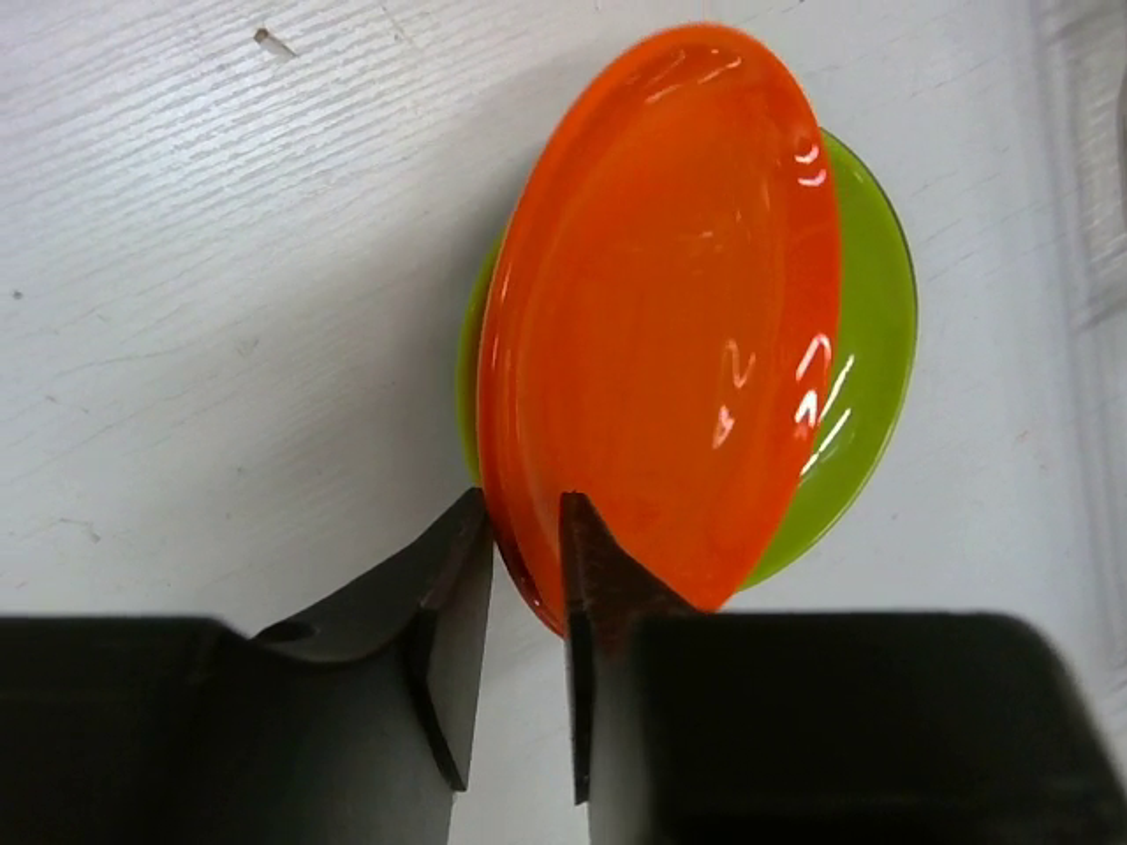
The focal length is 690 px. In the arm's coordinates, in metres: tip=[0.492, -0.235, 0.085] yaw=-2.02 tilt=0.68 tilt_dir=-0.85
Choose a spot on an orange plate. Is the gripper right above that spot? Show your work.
Orange plate: pixel (662, 307)
Where the gripper would land: (471, 433)
Error right in the picture ~ 0.045 m
Error up in the picture ~ 0.040 m
Picture right, in the arm's axes = (cos(yaw), sin(yaw)) = (cos(-2.02), sin(-2.02)) = (-0.434, -0.901)
Picture up, in the arm's axes = (-sin(yaw), cos(yaw)) = (0.901, -0.434)
Move = error right * picture right + error up * picture up = 0.045 * (-0.434, -0.901) + 0.040 * (0.901, -0.434) = (0.017, -0.058) m
Target = tip + move = (0.492, -0.235) + (0.017, -0.058) = (0.509, -0.293) m
Length of the move = sqrt(0.017**2 + (-0.058)**2) = 0.060 m
Lined up (within 0.02 m)? 0.060 >= 0.02, so no
